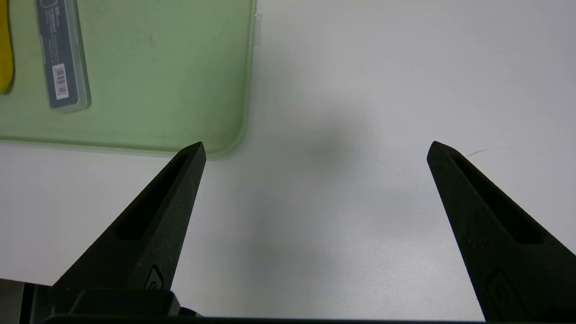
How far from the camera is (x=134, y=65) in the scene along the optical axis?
288mm

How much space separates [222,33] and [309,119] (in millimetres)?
116

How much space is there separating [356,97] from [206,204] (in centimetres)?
16.9

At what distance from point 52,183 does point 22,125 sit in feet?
0.230

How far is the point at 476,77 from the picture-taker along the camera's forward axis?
24.7cm

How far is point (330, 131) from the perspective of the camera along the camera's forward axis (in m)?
0.262

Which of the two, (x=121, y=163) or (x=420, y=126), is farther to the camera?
(x=121, y=163)

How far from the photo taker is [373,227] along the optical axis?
25.3cm

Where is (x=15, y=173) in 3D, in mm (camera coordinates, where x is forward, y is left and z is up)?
(305, 290, -10)

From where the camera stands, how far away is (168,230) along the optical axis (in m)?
0.085

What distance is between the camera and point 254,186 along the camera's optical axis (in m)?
0.269

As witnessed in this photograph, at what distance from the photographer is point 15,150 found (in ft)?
1.005

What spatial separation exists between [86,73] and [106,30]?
1.88 inches

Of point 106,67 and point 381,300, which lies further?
point 106,67

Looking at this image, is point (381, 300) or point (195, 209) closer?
point (381, 300)

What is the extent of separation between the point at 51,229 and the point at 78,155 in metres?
0.081

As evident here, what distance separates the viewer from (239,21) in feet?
0.900

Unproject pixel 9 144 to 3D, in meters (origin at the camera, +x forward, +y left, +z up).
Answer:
(0.307, 0.298, 0.020)

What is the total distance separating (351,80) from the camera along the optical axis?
26.1cm

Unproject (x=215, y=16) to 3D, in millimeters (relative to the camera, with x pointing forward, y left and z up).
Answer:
(278, 72, 141)
